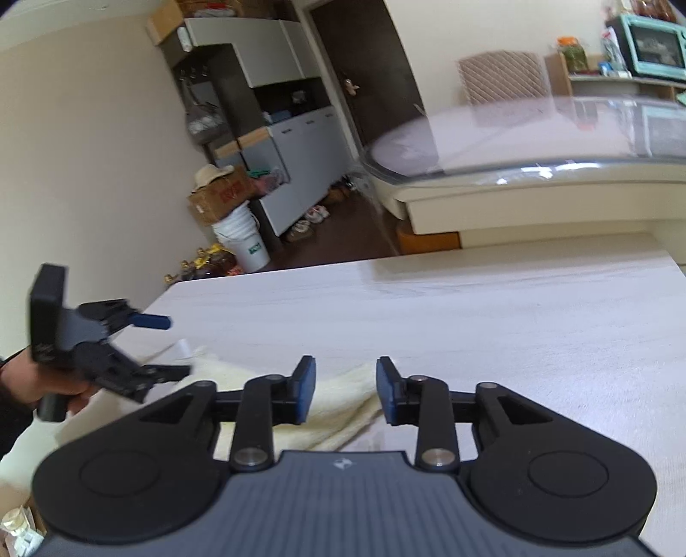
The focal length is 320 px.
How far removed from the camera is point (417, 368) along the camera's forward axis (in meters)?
0.221

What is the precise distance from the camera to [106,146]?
1.412 m

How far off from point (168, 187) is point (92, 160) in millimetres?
599

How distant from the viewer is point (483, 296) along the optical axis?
25.7 centimetres

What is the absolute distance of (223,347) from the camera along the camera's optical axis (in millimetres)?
333

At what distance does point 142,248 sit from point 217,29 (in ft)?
5.606

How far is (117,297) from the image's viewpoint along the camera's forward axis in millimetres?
1537

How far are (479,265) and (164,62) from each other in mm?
2603

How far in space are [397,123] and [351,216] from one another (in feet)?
4.299

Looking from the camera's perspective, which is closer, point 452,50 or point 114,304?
point 114,304

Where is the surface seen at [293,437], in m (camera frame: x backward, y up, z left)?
(-0.189, -0.096, 0.033)

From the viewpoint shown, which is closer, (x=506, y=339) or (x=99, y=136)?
(x=506, y=339)

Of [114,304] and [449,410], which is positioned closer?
[449,410]

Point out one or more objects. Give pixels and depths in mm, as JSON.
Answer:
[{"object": "towel", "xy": [343, 406], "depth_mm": 200}, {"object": "white bucket", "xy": [242, 239], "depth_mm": 2059}]

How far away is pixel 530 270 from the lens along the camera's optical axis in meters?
0.260

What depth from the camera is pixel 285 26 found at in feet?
7.348

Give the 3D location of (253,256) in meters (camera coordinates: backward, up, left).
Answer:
(-2.158, 0.226, 0.632)

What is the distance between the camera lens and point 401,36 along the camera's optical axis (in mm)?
1279
